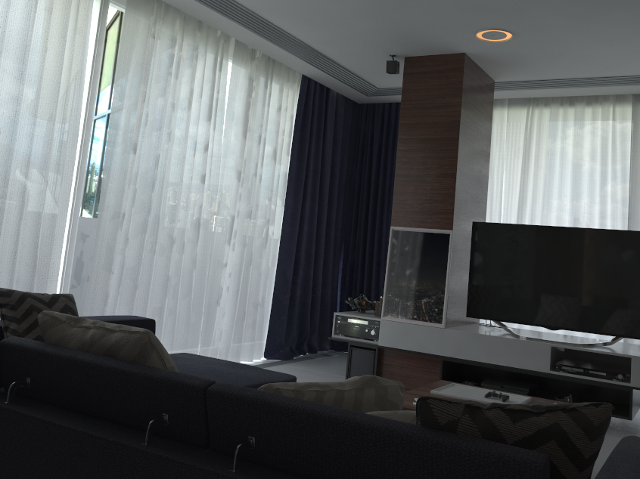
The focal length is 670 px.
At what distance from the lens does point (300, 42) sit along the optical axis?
198 inches

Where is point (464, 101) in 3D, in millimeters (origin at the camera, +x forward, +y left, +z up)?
(4950, -1096, 1042)

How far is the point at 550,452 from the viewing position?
1424 millimetres

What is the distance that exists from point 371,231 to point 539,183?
170cm

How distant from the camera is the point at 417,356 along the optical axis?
16.3 feet

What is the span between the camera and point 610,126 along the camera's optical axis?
576 centimetres

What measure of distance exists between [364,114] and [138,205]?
3.09m

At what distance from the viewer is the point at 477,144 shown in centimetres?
526

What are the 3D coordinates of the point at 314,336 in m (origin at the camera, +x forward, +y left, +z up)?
(6.48, 0.05, -0.91)

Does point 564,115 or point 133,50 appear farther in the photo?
point 564,115

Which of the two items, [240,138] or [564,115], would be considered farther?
[564,115]

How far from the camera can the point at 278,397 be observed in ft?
5.32

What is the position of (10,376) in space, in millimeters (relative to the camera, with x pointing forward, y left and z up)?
(2111, 936, -412)

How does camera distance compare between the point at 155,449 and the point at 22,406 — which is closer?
the point at 155,449

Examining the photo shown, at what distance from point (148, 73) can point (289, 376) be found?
220 cm

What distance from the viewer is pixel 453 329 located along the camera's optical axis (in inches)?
191

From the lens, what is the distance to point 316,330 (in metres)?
6.49

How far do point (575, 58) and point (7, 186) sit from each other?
12.8 feet

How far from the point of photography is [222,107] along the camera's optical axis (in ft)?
16.8

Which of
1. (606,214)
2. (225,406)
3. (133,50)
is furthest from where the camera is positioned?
(606,214)

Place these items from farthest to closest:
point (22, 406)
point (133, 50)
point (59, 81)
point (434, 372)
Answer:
point (434, 372) → point (133, 50) → point (59, 81) → point (22, 406)

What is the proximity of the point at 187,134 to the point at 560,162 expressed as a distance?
11.0ft

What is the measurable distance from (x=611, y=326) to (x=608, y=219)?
1626 millimetres
